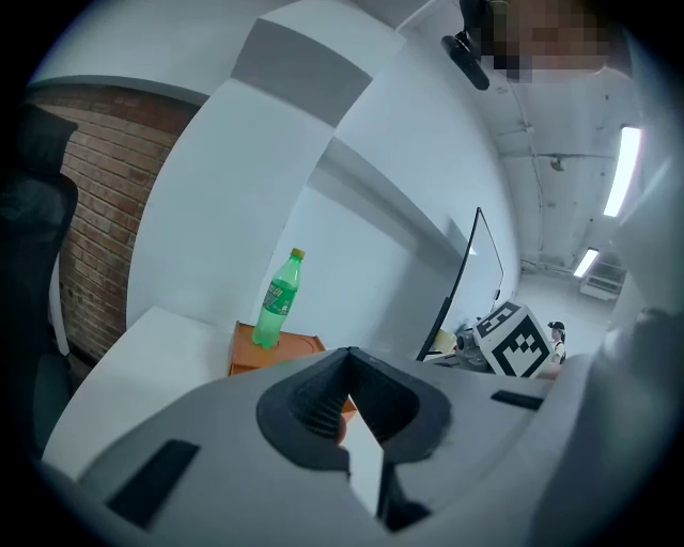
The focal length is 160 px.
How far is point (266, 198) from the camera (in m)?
0.401
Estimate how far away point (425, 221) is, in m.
0.805
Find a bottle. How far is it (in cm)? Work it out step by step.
Position in the image: (281, 301)
Endpoints: (267, 293), (292, 302)
Span in the image = √((292 − 267)² + (302 − 293)²) = 27 px
Real span ≈ 5.8 cm
Distance from the camera = focal length × real span ÷ span in the image = 160 × 5.8 ÷ 27 = 34.4 cm
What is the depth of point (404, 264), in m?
0.956
